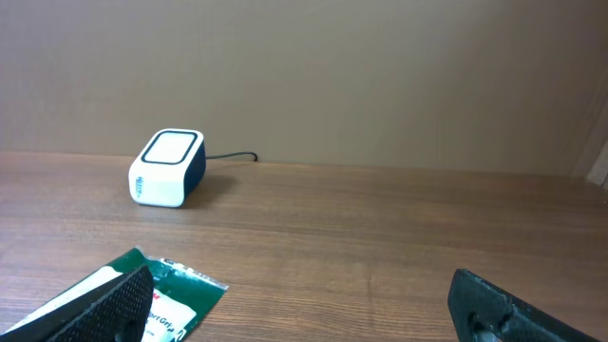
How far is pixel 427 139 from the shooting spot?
607 millimetres

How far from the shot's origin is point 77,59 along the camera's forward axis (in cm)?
57.0

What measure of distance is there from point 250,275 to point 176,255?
3.95 inches

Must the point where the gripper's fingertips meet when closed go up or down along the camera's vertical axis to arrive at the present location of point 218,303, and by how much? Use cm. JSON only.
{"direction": "down", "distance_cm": 10.1}

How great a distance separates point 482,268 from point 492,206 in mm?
176

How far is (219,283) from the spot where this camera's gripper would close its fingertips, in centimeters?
27.2

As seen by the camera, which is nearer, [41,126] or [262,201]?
[262,201]

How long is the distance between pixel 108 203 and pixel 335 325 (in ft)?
1.290

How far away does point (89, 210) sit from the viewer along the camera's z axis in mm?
460

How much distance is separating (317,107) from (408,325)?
0.405 meters

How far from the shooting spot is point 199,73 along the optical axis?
0.572 meters

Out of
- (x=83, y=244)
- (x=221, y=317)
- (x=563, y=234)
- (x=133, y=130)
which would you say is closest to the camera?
(x=221, y=317)

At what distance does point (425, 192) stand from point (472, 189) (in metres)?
0.096

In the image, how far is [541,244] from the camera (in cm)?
41.7

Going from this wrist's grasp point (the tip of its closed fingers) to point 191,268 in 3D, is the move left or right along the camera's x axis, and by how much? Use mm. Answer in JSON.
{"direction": "left", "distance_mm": 127}

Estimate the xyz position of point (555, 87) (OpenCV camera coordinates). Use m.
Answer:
(0.460, -0.149, 0.553)

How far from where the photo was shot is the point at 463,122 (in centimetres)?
58.8

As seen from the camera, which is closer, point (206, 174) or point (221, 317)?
point (221, 317)

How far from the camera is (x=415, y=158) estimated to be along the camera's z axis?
0.625m

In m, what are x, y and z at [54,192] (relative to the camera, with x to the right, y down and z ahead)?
(-0.410, 0.037, 0.507)

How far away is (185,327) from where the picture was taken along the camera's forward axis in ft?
0.930

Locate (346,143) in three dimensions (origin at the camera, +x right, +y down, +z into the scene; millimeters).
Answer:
(90, -52, 619)

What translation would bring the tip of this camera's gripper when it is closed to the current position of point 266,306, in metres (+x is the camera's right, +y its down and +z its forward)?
(-0.035, 0.103, 0.216)

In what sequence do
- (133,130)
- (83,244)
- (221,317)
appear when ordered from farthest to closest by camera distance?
(133,130)
(83,244)
(221,317)

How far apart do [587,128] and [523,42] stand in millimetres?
223

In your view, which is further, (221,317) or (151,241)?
(151,241)

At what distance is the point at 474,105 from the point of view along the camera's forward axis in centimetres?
57.4
